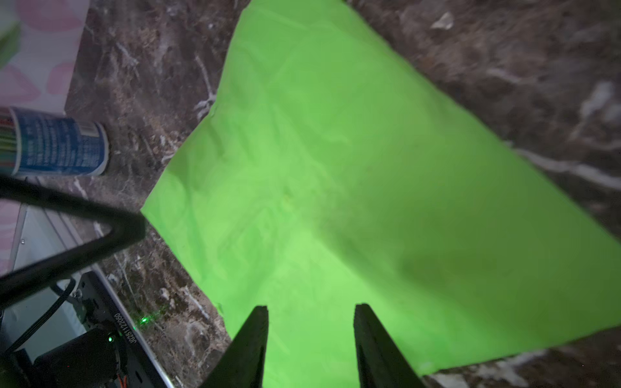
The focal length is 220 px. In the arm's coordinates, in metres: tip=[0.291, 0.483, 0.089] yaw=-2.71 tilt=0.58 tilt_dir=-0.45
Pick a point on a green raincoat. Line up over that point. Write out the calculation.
Green raincoat: at (335, 168)
Spot straight below the gripper: (339, 274)
Error right in the picture ≈ -0.002 m
Error up in the picture ≈ 0.065 m
Picture right, in the arm's axes = (cos(yaw), sin(yaw)) = (cos(-2.71), sin(-2.71)) = (-0.908, -0.418)
Picture up, in the arm's axes = (-sin(yaw), cos(yaw)) = (0.418, -0.908)
Move = error right · picture right + error up · picture up = -0.002 · (-0.908, -0.418) + 0.065 · (0.418, -0.908) = (0.029, -0.058) m
New position = tip + move = (0.291, 0.483) + (0.029, -0.058) = (0.320, 0.425) m
Length of the move = √(0.029² + (-0.058)²) = 0.065 m
Already lined up (within 0.02 m)? 0.065 ≥ 0.02, so no
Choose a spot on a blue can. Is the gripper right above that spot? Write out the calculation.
Blue can: at (57, 146)
Spot straight below the gripper: (339, 274)
Error right in the picture ≈ -0.301 m
Error up in the picture ≈ 0.094 m
Picture right, in the arm's axes = (cos(yaw), sin(yaw)) = (cos(-2.71), sin(-2.71)) = (-0.908, -0.418)
Picture up, in the arm's axes = (-sin(yaw), cos(yaw)) = (0.418, -0.908)
Move = error right · picture right + error up · picture up = -0.301 · (-0.908, -0.418) + 0.094 · (0.418, -0.908) = (0.313, 0.040) m
New position = tip + move = (0.291, 0.483) + (0.313, 0.040) = (0.604, 0.523) m
Length of the move = √(0.313² + 0.040²) = 0.316 m
Lined up (within 0.02 m)? 0.316 ≥ 0.02, so no
